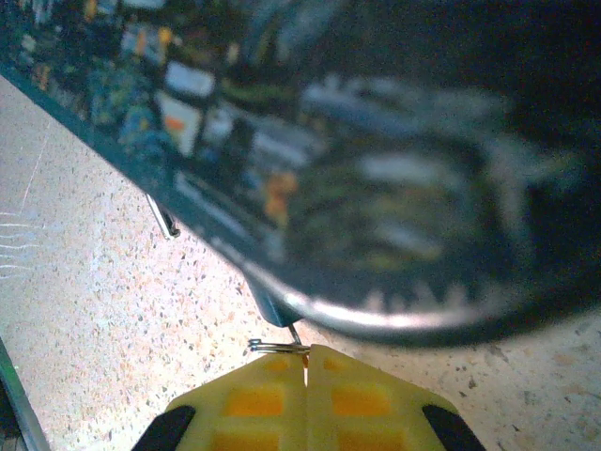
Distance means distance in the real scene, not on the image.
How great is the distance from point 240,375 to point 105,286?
0.561 ft

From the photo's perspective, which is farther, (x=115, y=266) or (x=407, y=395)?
(x=115, y=266)

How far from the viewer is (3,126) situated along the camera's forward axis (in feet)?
1.412

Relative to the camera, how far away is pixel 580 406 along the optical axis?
69 millimetres

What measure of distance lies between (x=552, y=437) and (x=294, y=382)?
5.2 cm

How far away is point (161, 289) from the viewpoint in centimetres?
17.1

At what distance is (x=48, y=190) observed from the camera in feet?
0.977

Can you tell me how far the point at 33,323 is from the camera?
304 millimetres

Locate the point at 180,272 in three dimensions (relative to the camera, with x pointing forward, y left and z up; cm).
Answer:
(16.1, 5.3, -1.9)

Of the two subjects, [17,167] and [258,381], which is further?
[17,167]

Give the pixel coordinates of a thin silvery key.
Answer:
[280, 348]

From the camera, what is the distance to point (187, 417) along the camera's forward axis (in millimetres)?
61

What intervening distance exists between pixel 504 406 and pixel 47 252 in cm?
32.6

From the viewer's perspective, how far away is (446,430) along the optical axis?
2.24 inches

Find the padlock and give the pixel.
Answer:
[274,307]

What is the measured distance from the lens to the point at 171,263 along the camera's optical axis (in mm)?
167

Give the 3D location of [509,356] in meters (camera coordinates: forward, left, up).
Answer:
(0.077, -0.044, -0.027)

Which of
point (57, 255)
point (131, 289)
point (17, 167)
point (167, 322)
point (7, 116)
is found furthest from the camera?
point (7, 116)

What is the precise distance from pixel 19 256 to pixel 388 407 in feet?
1.312

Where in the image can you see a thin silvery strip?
[161, 218]
